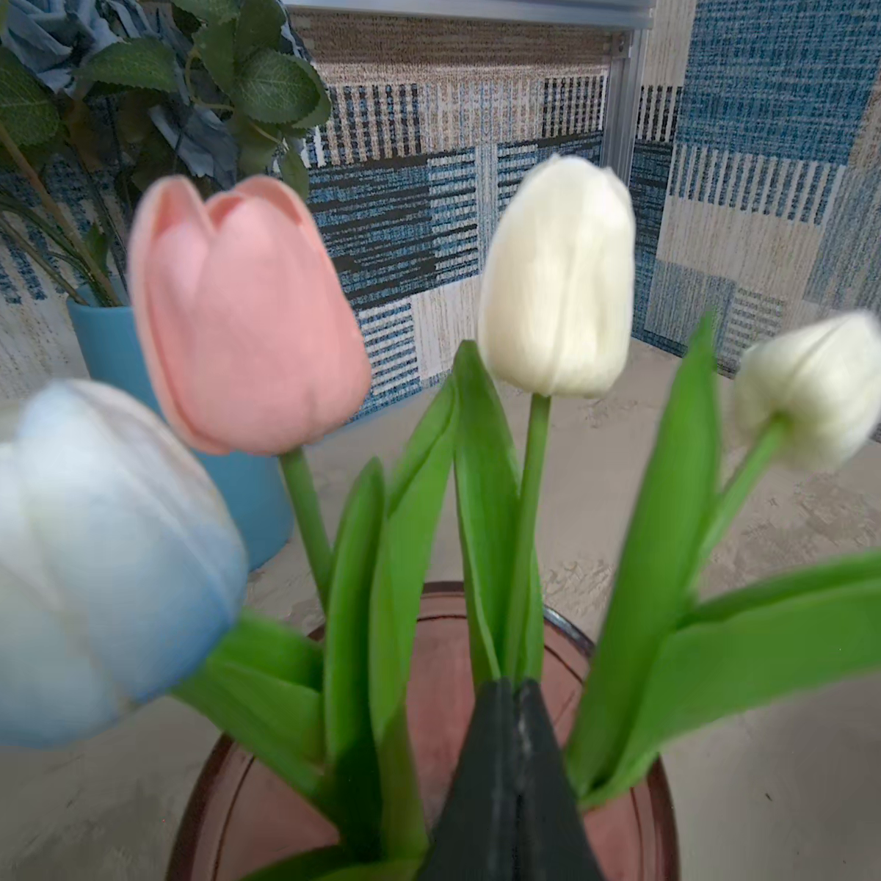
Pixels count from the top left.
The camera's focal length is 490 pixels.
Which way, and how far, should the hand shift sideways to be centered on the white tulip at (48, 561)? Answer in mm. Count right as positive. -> -52
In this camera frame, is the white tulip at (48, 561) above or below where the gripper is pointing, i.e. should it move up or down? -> up
